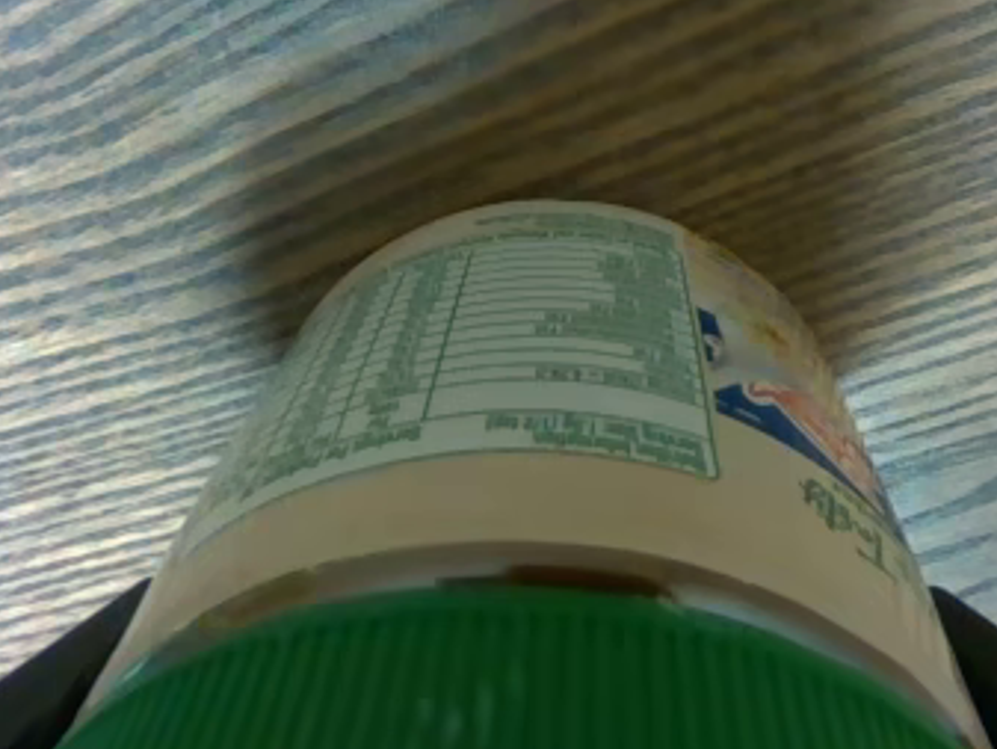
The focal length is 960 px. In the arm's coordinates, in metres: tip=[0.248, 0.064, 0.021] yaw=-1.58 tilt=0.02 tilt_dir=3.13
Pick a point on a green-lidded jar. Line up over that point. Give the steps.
Green-lidded jar: pixel (539, 593)
Spot straight below the gripper: (568, 451)
Gap right in the image ≈ -0.001 m
Gap up in the image ≈ 0.032 m, after correcting for the viewing angle (in raw pixels, the point is below the landing spot)
Image right, in the arm's axes = (cos(yaw), sin(yaw)) = (cos(-1.58), sin(-1.58)) = (-0.009, -1.000)
Image up, in the arm's axes = (-sin(yaw), cos(yaw)) = (1.000, -0.009)
Move = gap right × image right + gap up × image up = -0.001 × (-0.009, -1.000) + 0.032 × (1.000, -0.009) = (0.032, 0.001) m
Goal = tip + move = (0.248, 0.064) + (0.032, 0.001) = (0.280, 0.065) m
Distance to move = √(0.032² + 0.001²) = 0.032 m
Lined up to begin with (within 0.02 m)? 0.032 ≥ 0.02, so no
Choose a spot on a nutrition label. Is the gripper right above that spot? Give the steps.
Nutrition label: pixel (507, 344)
Spot straight below the gripper: (568, 451)
Gap right in the image ≈ -0.005 m
Gap up in the image ≈ 0.034 m
Image right, in the arm's axes = (cos(yaw), sin(yaw)) = (cos(-1.58), sin(-1.58)) = (-0.009, -1.000)
Image up, in the arm's axes = (-sin(yaw), cos(yaw)) = (1.000, -0.009)
Move = gap right × image right + gap up × image up = -0.005 × (-0.009, -1.000) + 0.034 × (1.000, -0.009) = (0.034, 0.005) m
Goal = tip + move = (0.248, 0.064) + (0.034, 0.005) = (0.282, 0.069) m
Distance to move = √(0.034² + 0.005²) = 0.034 m
Lined up (within 0.02 m)? 0.034 ≥ 0.02, so no
